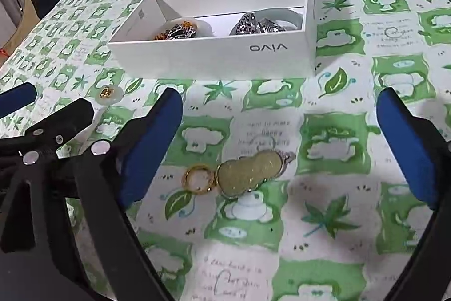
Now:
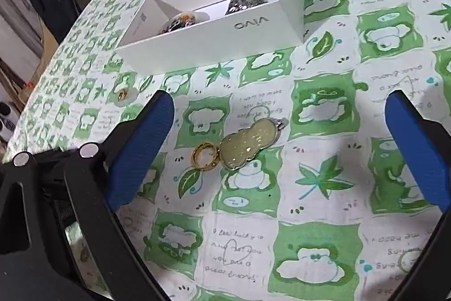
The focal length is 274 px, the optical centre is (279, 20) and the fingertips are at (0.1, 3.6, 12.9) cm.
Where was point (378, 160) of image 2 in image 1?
[386, 204]
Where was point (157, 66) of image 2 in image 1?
[149, 69]
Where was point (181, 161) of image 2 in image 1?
[170, 180]
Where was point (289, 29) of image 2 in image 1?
[305, 60]
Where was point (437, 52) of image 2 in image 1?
[448, 105]
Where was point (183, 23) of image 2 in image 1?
[185, 30]
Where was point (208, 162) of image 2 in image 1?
[202, 186]
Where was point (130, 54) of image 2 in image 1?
[122, 50]
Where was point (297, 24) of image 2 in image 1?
[311, 56]
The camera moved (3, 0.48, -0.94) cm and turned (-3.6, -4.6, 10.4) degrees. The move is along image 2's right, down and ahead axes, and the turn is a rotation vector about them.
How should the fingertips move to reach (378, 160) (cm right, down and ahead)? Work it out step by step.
Match in image 1: (386, 204)
Lens distortion: too large to triangulate
Estimated depth ~ 12.1 cm
Right of the camera ~ 5.1 cm
Down from the camera ~ 7.2 cm
From the fingertips = (right, down, depth) - fingertips = (5.1, 7.2, 12.1) - (0.1, 3.6, 12.9) = (5.0, 3.6, -0.8) cm
Between the fingers? no
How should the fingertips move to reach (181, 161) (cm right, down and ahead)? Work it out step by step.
Match in image 1: (170, 180)
Lens distortion: large, but it has little effect on this depth
Without the rotation = (170, 180) rotated by (3.6, 4.6, -10.4) degrees = (225, 168)
Disparity in x = 225 - 181 = 44 px
Pixels from centre = 225 - 279 = -54 px
Depth = (focal length * move right - pixels from centre * move ahead) / disparity = (274 * 3 - (-54) * (-0.94)) / 44 = (822 - 50.76) / 44 = 771.24 / 44 = 17.5 cm
Right of the camera ~ -7.3 cm
Down from the camera ~ 10.5 cm
From the fingertips = (right, down, depth) - fingertips = (-7.3, 10.5, 17.5) - (0.1, 3.6, 12.9) = (-7.4, 6.9, 4.6) cm
Between the fingers? no
